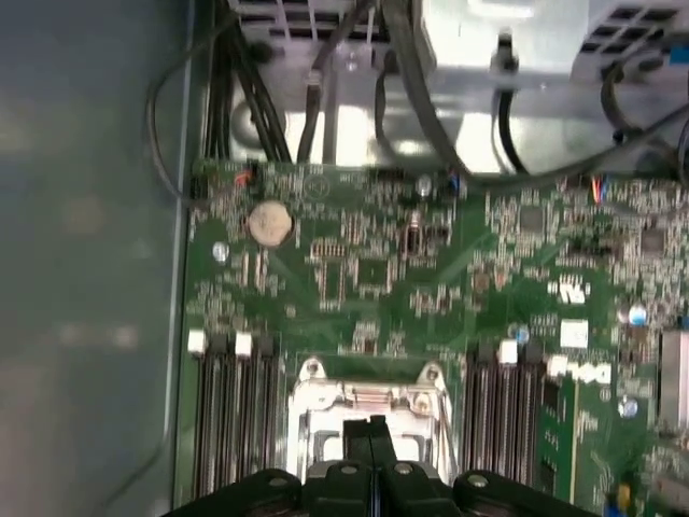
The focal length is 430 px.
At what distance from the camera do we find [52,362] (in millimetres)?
115

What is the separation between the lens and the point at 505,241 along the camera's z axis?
0.201 meters

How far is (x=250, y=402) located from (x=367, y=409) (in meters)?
0.054

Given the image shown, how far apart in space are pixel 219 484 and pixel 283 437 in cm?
3.7

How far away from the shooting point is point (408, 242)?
0.635 feet

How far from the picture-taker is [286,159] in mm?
214

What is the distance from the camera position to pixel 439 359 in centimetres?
20.0

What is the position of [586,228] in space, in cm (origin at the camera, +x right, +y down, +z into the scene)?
(11.6, -1.6, 20.1)

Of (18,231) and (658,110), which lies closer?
(18,231)

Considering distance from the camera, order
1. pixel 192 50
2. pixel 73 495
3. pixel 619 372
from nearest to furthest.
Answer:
pixel 73 495 → pixel 192 50 → pixel 619 372

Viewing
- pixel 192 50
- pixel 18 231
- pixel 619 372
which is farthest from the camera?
pixel 619 372

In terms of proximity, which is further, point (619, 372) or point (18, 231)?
point (619, 372)

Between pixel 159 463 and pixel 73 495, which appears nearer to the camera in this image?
pixel 73 495

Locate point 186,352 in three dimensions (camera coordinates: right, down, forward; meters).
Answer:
(-0.072, 0.042, 0.198)

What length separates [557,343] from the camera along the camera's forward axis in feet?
0.656

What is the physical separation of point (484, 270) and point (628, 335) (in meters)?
0.074

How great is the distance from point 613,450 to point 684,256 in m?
0.098

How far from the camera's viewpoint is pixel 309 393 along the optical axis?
0.195 m

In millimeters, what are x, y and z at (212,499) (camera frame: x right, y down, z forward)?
(-28, 51, 92)

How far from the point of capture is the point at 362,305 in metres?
0.201

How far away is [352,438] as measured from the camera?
5.39 inches

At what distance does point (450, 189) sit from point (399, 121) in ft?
0.174

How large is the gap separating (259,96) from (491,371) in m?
0.173
